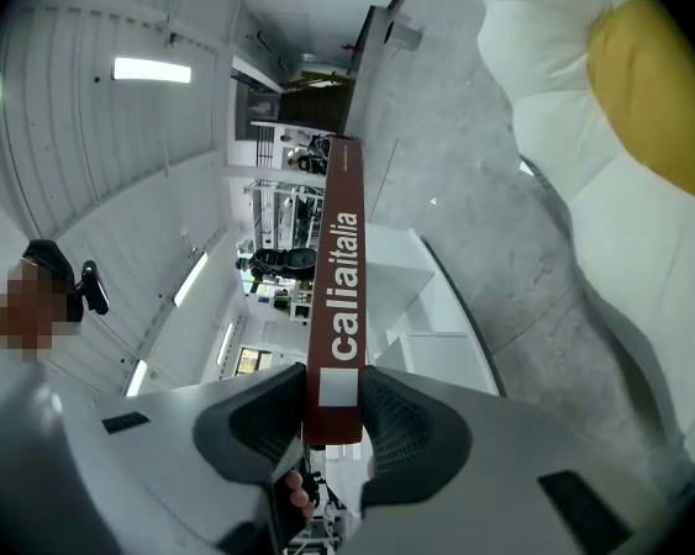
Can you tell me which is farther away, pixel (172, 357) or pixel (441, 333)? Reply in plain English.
Pixel (172, 357), it's more distant.
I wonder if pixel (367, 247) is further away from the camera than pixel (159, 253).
no
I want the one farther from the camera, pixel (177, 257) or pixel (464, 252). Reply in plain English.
pixel (177, 257)
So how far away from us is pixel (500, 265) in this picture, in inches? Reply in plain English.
Roughly 19 inches from the viewpoint.
